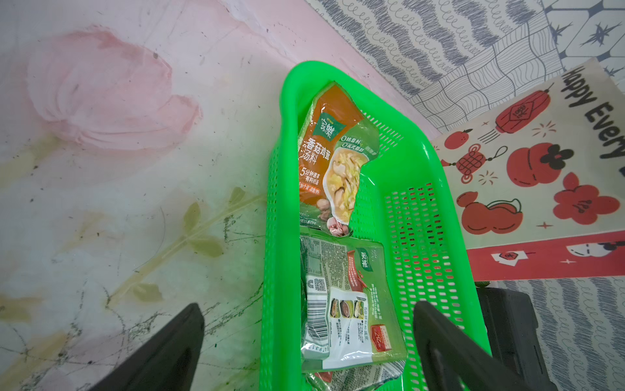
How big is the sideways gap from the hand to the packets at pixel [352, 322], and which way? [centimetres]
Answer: Right 4.7cm.
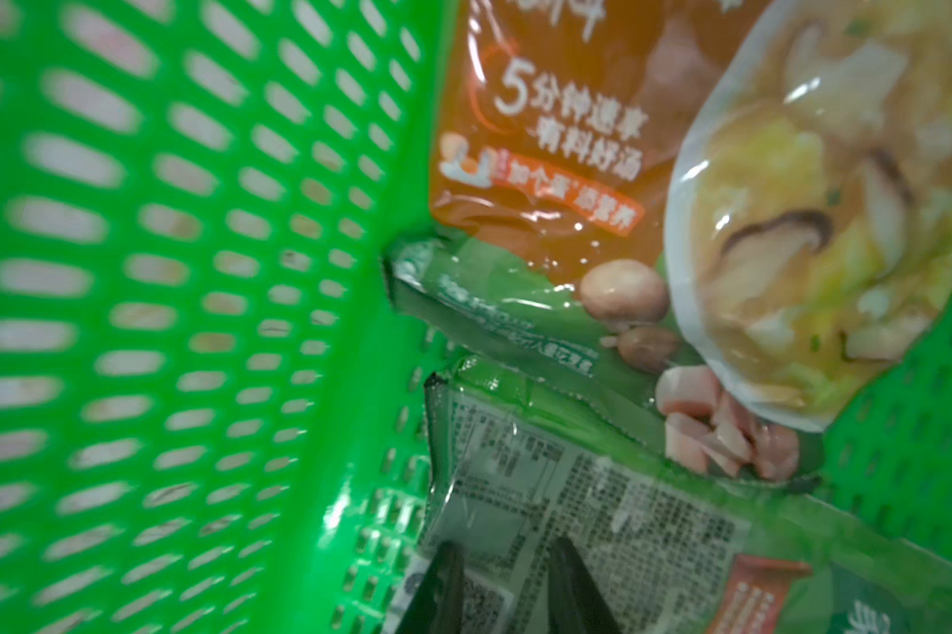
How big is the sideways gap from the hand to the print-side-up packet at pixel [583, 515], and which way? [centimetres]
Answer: Right 1.8cm.
